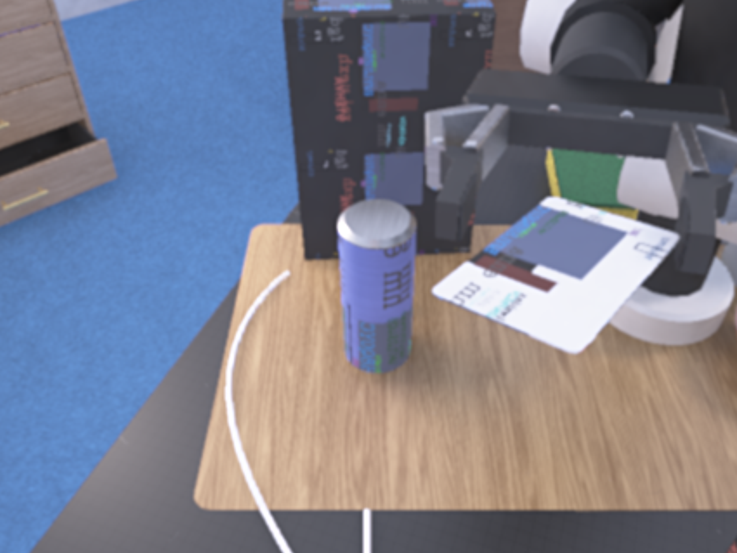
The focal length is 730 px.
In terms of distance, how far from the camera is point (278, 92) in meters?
2.563

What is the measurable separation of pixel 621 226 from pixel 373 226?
0.768 ft

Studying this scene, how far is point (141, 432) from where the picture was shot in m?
0.531

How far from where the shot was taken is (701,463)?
0.504 metres

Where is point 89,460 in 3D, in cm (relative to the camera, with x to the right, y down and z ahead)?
(-55.1, 36.3, 145.9)

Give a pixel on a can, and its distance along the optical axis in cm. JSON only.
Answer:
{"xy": [377, 283], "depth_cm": 50.0}

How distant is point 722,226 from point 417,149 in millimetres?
237

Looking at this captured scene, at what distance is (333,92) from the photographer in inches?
21.94

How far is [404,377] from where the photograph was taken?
566 mm

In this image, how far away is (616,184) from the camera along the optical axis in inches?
27.68

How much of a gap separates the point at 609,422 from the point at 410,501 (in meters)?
0.162

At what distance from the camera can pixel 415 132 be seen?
0.585 metres

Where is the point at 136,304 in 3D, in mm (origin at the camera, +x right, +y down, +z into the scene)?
(-561, 67, 1786)

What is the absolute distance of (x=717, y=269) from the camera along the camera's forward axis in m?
0.602

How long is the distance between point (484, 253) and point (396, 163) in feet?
1.157
